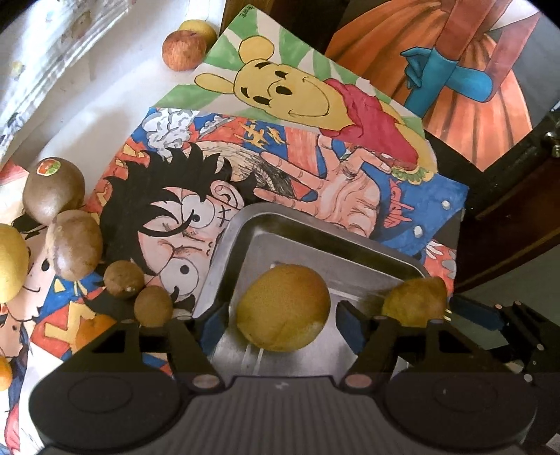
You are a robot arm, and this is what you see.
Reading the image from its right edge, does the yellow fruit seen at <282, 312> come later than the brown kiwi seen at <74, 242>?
No.
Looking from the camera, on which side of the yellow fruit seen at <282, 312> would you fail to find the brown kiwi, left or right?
Right.
